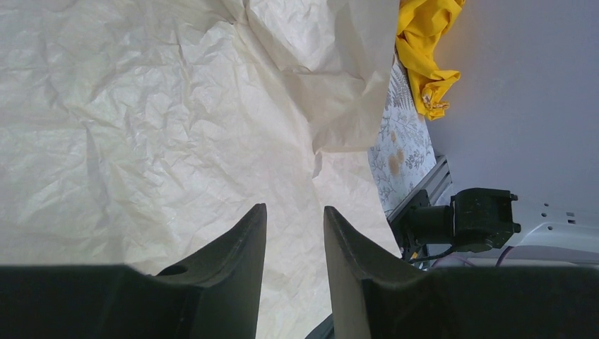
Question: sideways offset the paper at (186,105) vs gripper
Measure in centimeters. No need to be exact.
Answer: 9 centimetres left.

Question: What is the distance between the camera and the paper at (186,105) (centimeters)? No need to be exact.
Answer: 24 centimetres.

